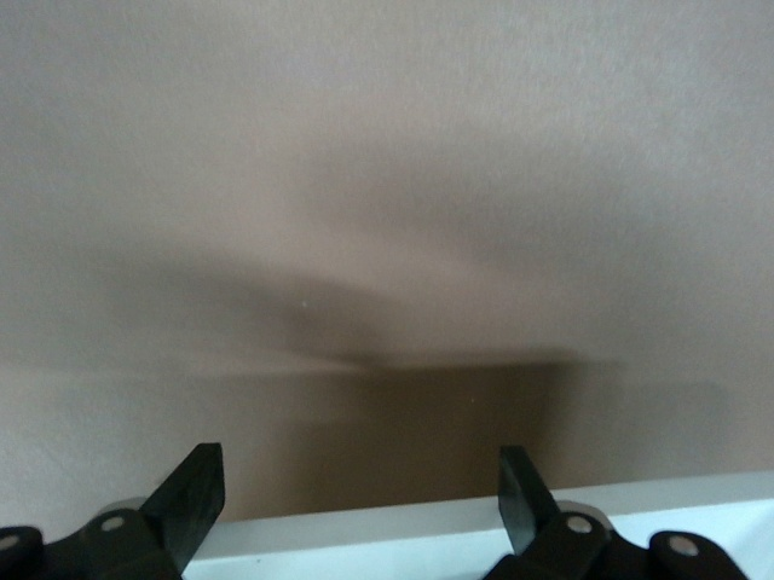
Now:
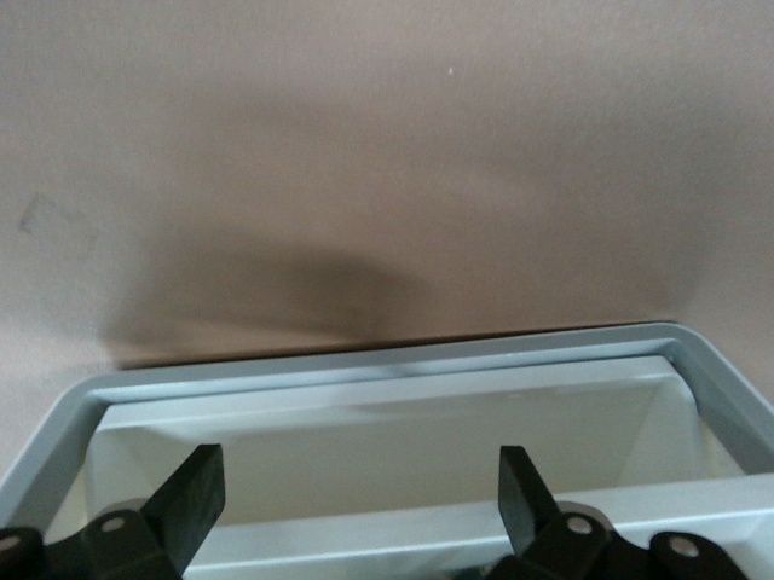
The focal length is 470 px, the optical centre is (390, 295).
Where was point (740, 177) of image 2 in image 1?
[652, 447]
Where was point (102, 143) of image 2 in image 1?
[237, 438]
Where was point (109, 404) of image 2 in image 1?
out of view
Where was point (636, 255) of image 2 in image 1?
hidden
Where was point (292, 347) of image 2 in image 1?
hidden
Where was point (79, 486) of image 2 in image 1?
out of view
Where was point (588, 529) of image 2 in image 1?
on the gripper
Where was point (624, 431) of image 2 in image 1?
out of view
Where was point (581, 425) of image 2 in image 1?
out of view
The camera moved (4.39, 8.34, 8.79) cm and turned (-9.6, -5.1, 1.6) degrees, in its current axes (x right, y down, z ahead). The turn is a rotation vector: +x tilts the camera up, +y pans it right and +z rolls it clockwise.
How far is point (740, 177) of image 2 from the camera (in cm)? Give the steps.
Match in image 1: (652, 447)
Lens distortion: small
With the camera's turn undone = (652, 447) rotated by (9.6, 5.1, -1.6) degrees = (701, 362)
Disparity in y = 362 - 177 = 185 px
Pixels from centre = 362 - 295 = 67 px
Depth = (focal length * move down - pixels from centre * move ahead) / disparity = (470 * 8.34 - 67 * 8.79) / 185 = (3919.8 - 588.93) / 185 = 3330.87 / 185 = 18.0 cm
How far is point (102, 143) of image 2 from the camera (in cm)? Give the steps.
Match in image 1: (237, 438)
Lens distortion: small
With the camera's turn undone = (237, 438) rotated by (9.6, 5.1, -1.6) degrees = (289, 356)
Disparity in y = 356 - 143 = 213 px
Pixels from centre = 356 - 295 = 61 px
Depth = (focal length * move down - pixels from centre * move ahead) / disparity = (470 * 8.34 - 61 * 8.79) / 213 = (3919.8 - 536.19) / 213 = 3383.61 / 213 = 15.9 cm
